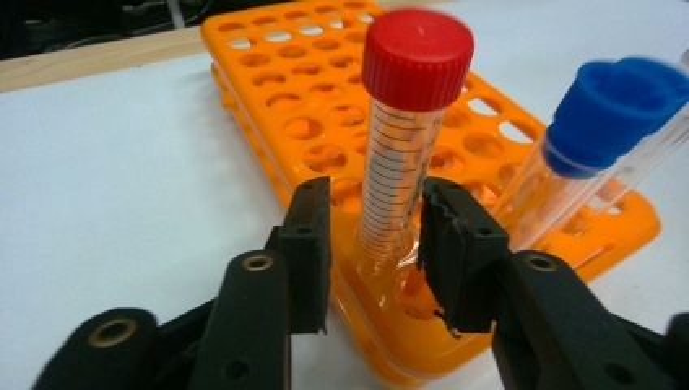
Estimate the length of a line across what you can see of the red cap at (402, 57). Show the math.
Real span ≈ 1.9 cm
Opposite edges: (364, 52), (467, 67)
Span in pixels = √((467 - 364)² + (67 - 52)²) = 104 px
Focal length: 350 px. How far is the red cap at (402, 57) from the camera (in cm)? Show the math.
Distance = focal length × real span / span in pixels = 350 × 1.9 / 104 = 6.4 cm
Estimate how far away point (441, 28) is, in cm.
6.8
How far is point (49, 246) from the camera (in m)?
0.169
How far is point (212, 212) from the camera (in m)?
0.188
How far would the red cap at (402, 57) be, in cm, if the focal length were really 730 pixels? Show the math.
Distance = focal length × real span / span in pixels = 730 × 1.9 / 104 = 13.3 cm
